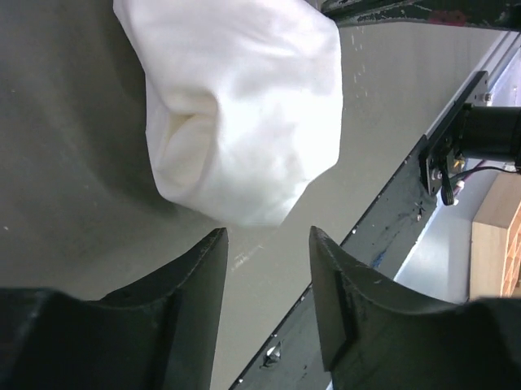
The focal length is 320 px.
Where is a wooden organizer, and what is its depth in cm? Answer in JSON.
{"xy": [496, 225], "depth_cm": 53.9}
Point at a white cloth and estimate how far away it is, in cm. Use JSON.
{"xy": [242, 73], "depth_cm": 10.0}
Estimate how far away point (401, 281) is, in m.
0.376
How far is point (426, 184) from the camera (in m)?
0.358
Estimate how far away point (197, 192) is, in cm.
11.1
